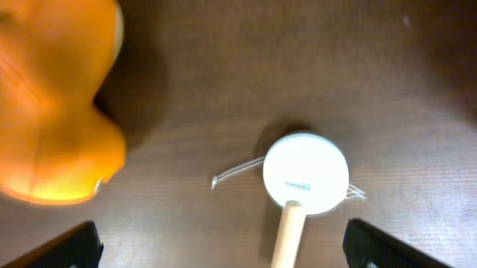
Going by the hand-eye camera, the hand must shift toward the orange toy up.
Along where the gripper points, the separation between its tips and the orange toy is 4.7 cm.
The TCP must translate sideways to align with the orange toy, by 7.5 cm to the left.
